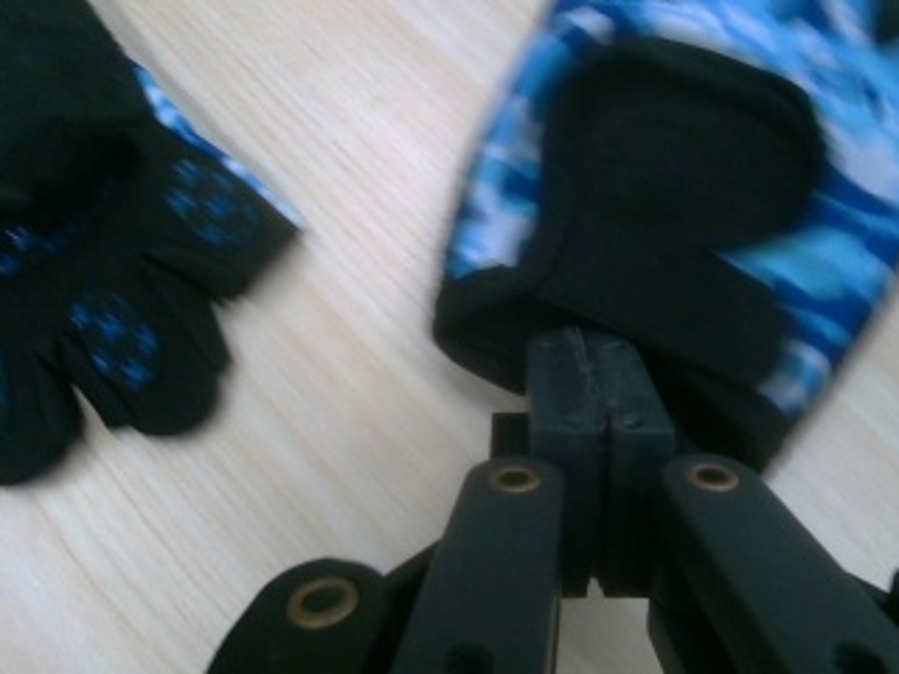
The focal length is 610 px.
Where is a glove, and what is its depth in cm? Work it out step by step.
Pixel: (105, 226)
Opposite edges: (109, 37), (109, 425)
Apparent size = 425 - 37 = 388 px
Actual size ≈ 7.9 cm
Distance from the camera = focal length * actual size / apparent size = 610 * 7.9 / 388 = 12.4 cm
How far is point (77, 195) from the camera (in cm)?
11.4
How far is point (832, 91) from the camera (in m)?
0.11
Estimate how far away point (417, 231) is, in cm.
12.4
